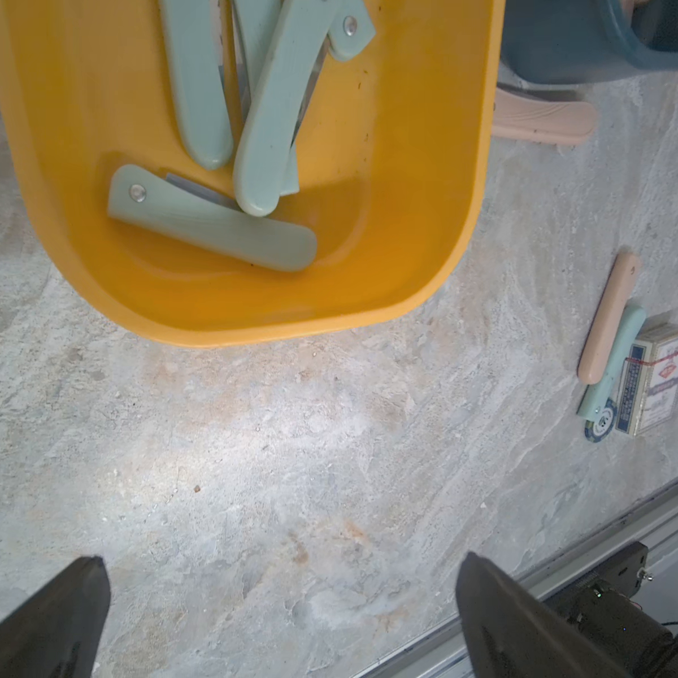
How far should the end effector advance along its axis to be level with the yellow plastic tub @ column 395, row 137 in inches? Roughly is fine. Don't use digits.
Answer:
Six inches.
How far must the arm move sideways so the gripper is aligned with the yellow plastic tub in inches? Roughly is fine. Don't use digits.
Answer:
Two inches right.
